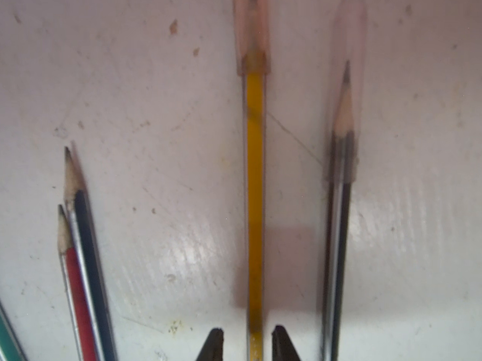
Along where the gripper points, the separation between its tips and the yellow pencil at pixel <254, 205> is 0.021 m.
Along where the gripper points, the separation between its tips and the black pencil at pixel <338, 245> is 0.017 m.
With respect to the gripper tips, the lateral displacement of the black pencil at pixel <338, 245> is 0.032 m right.
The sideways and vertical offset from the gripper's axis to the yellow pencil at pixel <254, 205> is 0.001 m right and 0.043 m up.
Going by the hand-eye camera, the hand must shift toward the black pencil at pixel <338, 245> up.
